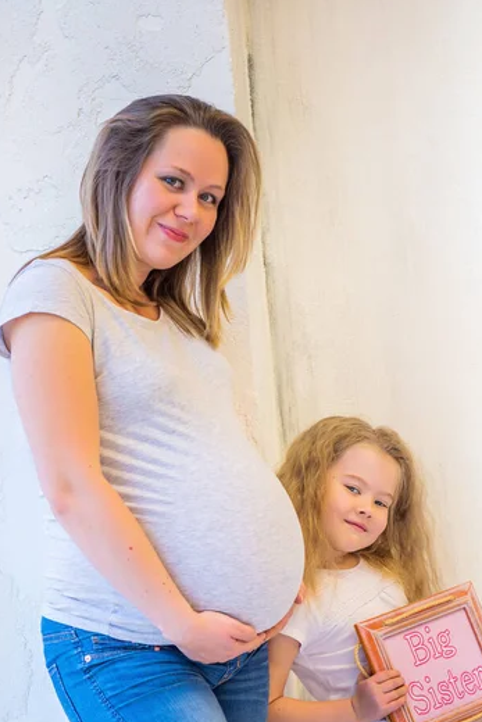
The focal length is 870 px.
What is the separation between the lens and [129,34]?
1767mm

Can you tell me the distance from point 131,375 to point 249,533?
0.91 feet

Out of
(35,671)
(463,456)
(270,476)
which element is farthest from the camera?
(463,456)

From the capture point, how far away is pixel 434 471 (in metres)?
2.10

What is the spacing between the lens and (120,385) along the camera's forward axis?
119 cm

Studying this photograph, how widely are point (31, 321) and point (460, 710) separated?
1.05m

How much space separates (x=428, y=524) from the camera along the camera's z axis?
2032 mm

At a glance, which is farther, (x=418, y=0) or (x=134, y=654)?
(x=418, y=0)

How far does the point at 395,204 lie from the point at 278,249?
1.02ft

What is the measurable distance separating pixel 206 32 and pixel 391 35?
67 cm

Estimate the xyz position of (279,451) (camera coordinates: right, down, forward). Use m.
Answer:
(0.09, 0.22, 2.09)

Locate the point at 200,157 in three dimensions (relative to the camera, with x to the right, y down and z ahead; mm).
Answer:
(-61, -310, 1331)

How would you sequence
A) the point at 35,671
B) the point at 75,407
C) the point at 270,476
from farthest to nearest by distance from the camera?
the point at 35,671
the point at 270,476
the point at 75,407

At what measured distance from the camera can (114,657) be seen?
1.12 meters

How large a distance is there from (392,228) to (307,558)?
915 mm

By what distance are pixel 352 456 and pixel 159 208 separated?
0.69 m

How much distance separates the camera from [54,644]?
1.16 meters

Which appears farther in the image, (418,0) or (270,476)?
(418,0)

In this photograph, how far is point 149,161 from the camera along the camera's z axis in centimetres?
131

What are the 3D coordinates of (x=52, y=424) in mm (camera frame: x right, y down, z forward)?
(-236, 79, 1086)

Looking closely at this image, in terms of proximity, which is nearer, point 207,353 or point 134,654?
point 134,654

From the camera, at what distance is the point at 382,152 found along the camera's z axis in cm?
220

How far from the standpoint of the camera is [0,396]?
1.72 metres
